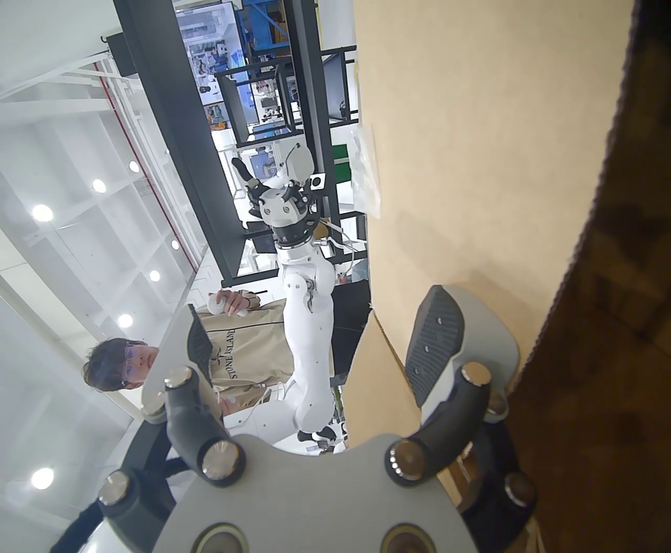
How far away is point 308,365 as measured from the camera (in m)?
0.500

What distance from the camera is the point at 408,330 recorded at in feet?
0.482

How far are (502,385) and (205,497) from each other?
3.21 inches

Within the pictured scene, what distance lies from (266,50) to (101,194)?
3.179 meters

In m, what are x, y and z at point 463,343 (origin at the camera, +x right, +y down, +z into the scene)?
(0.041, 0.022, 0.078)

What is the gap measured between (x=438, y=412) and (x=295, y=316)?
425 millimetres

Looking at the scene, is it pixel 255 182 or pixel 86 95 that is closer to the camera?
pixel 255 182

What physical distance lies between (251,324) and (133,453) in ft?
2.861

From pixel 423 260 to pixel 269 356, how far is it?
840 millimetres

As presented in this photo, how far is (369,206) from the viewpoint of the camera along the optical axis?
0.152 m

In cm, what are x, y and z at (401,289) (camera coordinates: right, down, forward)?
(4.0, 1.0, 14.3)

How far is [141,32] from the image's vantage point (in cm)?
44.3

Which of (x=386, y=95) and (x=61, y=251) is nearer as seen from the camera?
(x=386, y=95)

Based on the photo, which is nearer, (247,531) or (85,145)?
(247,531)

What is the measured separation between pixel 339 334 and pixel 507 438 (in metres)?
0.799

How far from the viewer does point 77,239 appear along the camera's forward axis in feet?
10.219

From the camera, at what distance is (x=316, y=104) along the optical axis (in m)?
0.538

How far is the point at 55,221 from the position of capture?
9.308ft

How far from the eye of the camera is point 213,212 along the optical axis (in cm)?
65.7

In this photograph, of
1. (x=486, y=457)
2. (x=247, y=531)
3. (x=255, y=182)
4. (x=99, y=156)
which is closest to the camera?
(x=247, y=531)

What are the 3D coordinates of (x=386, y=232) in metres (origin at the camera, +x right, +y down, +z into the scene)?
(0.032, -0.023, 0.143)

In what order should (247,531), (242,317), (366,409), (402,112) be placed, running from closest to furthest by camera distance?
(247,531) → (402,112) → (366,409) → (242,317)

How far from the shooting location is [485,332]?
0.254ft
